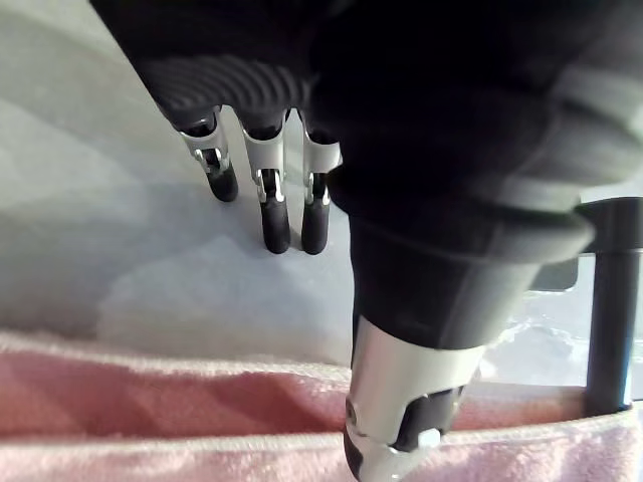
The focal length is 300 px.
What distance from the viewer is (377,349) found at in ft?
0.230

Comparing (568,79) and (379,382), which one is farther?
(379,382)

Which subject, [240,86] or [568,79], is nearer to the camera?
[568,79]

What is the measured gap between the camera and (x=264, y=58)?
0.202 ft

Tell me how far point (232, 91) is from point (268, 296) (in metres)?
0.090

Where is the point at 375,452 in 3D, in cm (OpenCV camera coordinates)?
(1.3, 5.8, 8.5)

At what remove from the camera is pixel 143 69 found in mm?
72

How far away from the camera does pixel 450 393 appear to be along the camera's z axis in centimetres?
7.0

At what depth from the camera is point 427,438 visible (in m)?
0.079

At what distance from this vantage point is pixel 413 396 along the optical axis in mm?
70

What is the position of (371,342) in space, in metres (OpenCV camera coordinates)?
(0.010, 0.022, 0.072)

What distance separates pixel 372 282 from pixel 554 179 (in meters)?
0.037

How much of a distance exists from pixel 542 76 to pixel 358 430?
0.091 metres

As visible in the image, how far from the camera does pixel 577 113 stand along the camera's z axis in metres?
0.044

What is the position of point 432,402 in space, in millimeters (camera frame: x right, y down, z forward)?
(25, 37, 71)

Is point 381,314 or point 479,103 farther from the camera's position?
point 381,314

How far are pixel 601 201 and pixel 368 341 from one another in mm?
122

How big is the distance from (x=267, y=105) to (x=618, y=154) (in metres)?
0.071

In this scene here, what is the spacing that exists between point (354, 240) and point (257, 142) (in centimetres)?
5.4

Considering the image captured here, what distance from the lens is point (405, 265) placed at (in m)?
0.059

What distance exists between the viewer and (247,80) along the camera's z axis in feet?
0.224
